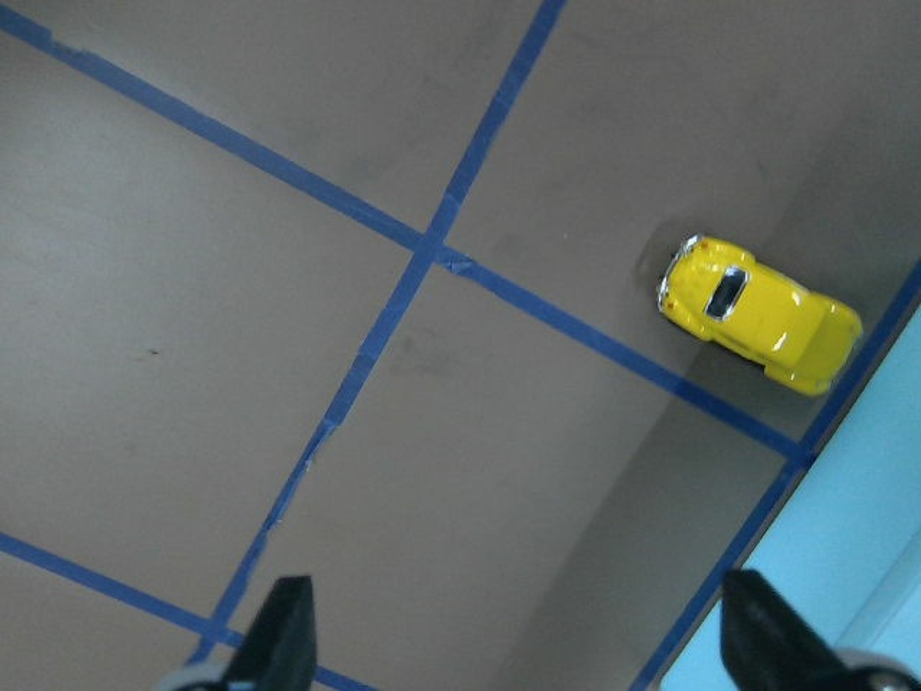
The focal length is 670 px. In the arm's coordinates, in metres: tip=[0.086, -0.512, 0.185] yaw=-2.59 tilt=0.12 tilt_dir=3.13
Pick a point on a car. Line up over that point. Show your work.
Car: pixel (727, 298)
Where the gripper would land: (450, 397)
Offset right in the picture ~ 0.130 m
Offset up in the picture ~ 0.051 m
Picture right, in the arm's axes = (cos(yaw), sin(yaw)) = (cos(-2.59), sin(-2.59)) = (-0.852, -0.524)
Picture up, in the arm's axes = (-sin(yaw), cos(yaw)) = (0.524, -0.852)
Move = offset right * picture right + offset up * picture up = 0.130 * (-0.852, -0.524) + 0.051 * (0.524, -0.852) = (-0.084, -0.112) m
Goal = tip + move = (0.086, -0.512) + (-0.084, -0.112) = (0.002, -0.624) m
Distance to move = sqrt((-0.084)**2 + (-0.112)**2) = 0.140 m
Lined up to begin with (within 0.02 m)? 0.140 >= 0.02, so no
